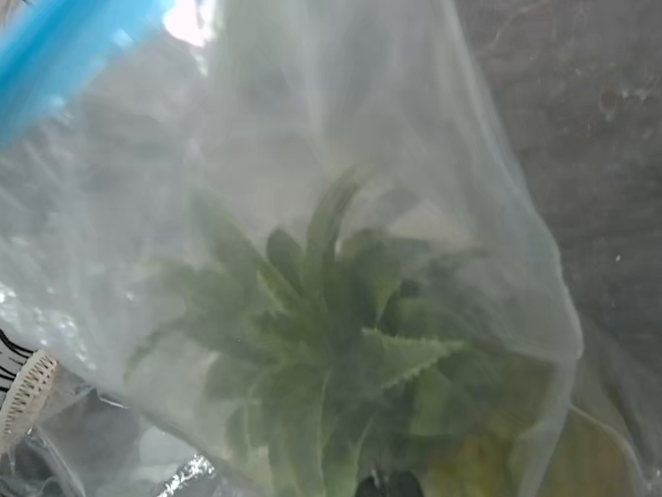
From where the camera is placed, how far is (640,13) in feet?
1.191

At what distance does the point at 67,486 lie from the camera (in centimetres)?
53.2

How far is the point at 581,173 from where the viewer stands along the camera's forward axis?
346mm

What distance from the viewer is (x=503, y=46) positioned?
1.469 feet

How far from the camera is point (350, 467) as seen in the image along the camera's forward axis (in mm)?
104

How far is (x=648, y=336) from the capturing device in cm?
27.8

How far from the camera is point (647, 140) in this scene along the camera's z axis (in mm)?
321

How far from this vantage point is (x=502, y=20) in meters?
0.461

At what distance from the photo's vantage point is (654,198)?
304 millimetres
